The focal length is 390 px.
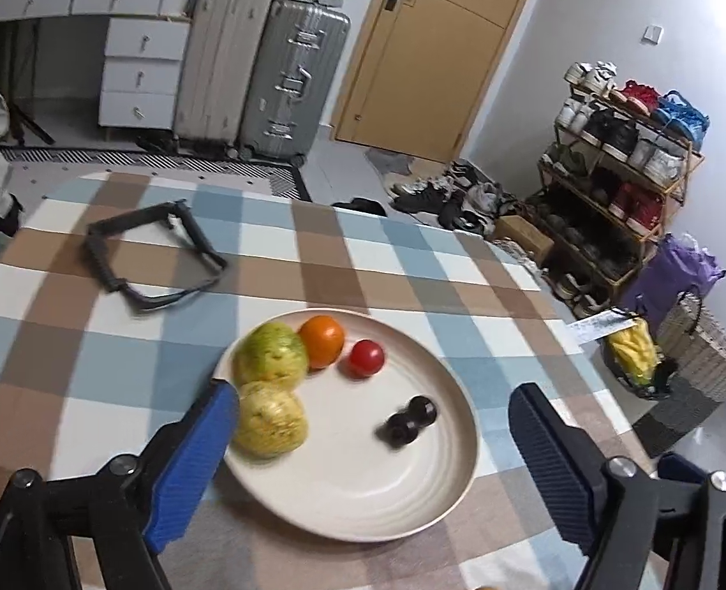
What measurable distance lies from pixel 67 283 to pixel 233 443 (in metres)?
0.219

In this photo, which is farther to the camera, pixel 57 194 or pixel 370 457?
pixel 57 194

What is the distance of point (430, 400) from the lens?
29.4 centimetres

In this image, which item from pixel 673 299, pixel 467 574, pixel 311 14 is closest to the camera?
pixel 467 574

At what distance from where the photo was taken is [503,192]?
6.523ft

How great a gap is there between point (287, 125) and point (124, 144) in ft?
2.456

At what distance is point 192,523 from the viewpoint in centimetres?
18.9

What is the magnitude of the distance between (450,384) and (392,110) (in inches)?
86.70

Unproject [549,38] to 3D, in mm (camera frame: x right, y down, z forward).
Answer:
(1099, -1505, 1758)

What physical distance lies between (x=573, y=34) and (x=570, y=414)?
2.220 m

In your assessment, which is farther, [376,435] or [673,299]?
[673,299]

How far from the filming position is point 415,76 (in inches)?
80.50

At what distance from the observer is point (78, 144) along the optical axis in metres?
1.293

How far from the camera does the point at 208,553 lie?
0.179 m

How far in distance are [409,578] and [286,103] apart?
1.655m

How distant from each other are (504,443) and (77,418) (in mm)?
339

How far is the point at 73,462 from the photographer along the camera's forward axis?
182 mm

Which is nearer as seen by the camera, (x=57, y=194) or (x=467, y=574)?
(x=467, y=574)

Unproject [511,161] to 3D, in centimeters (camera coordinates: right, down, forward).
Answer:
(89.1, -79.7, 213.2)

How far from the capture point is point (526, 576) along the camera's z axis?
21.4 centimetres

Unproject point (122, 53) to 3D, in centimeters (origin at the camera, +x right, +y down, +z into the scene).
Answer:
(-96.0, -93.4, 110.9)

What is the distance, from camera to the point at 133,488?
0.067 meters

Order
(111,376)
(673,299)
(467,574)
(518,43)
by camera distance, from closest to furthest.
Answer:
(467,574), (111,376), (673,299), (518,43)
